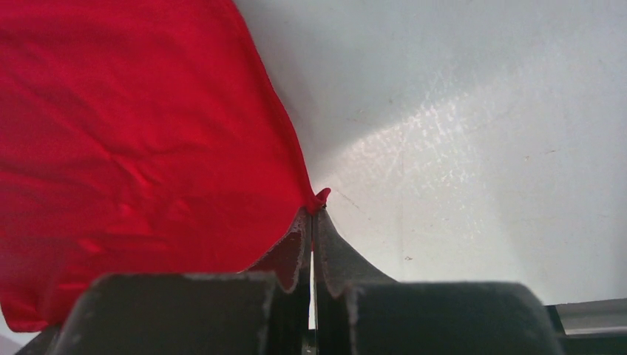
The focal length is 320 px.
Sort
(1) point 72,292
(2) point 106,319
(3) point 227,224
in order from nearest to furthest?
(2) point 106,319 → (3) point 227,224 → (1) point 72,292

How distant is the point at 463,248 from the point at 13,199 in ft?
0.976

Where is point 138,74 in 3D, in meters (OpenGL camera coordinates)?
(-0.085, 0.049, -0.151)

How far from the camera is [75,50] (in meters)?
0.149

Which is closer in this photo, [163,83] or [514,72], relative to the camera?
[514,72]

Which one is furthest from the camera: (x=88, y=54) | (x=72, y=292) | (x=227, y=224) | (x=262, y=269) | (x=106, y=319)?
(x=72, y=292)

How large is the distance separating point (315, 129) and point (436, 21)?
69 mm

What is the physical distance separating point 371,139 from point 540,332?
0.127 metres

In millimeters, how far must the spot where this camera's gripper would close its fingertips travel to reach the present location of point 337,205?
38

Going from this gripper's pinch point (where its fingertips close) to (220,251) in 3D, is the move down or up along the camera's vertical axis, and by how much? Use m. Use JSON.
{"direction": "down", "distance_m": 0.033}

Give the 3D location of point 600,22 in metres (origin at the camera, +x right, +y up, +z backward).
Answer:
(0.096, 0.052, -0.107)

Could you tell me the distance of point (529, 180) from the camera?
0.149m

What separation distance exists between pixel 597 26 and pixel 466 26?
1.65 inches

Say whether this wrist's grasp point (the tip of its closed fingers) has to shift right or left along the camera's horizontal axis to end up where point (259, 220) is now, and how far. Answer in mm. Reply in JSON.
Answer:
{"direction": "left", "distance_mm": 33}

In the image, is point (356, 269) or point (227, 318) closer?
point (227, 318)

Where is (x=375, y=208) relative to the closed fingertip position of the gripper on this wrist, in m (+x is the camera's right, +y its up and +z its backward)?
(0.035, -0.001, -0.031)

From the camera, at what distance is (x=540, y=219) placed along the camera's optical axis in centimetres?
16.2

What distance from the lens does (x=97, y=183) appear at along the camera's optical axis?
0.196m

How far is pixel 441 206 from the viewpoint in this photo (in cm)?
17.0

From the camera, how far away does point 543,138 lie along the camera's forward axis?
0.135m

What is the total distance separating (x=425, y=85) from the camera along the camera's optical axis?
0.132 metres

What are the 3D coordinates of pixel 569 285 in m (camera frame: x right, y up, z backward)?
(0.151, -0.064, -0.188)

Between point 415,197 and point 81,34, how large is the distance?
0.179 meters

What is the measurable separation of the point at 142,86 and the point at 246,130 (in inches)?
2.15

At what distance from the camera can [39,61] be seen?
155 mm

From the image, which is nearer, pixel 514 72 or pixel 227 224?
pixel 514 72

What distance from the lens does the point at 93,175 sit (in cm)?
19.3
